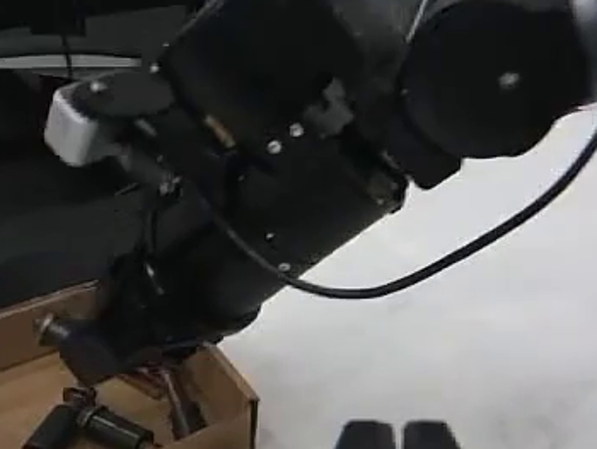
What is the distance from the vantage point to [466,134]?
0.331m

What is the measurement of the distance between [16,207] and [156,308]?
188.1 centimetres

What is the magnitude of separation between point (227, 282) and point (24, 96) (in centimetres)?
232.9

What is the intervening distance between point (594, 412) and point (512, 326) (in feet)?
0.313

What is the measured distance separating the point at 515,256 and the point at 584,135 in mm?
271

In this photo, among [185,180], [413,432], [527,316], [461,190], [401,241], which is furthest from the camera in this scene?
[461,190]

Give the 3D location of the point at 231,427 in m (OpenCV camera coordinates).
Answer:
(-0.037, 0.112, 0.465)

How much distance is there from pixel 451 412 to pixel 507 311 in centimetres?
12.1

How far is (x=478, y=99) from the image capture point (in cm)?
32.4

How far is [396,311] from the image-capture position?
1.993 ft

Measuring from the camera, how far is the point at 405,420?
0.510 m

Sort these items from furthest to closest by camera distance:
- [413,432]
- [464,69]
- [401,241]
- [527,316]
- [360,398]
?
[401,241] → [527,316] → [360,398] → [464,69] → [413,432]

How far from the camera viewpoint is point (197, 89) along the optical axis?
0.347 metres

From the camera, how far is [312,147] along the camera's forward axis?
0.345 meters

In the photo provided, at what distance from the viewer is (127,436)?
0.478 meters

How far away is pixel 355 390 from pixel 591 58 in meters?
0.289

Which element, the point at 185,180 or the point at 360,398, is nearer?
the point at 185,180

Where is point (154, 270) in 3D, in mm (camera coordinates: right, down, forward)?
(-63, 20, 378)

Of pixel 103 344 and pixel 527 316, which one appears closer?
pixel 103 344

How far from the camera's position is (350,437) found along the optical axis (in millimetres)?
105

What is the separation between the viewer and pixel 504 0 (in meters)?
0.308

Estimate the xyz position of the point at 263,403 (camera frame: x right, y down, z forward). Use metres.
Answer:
(-0.022, 0.112, 0.525)

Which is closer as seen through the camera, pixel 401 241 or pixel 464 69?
pixel 464 69
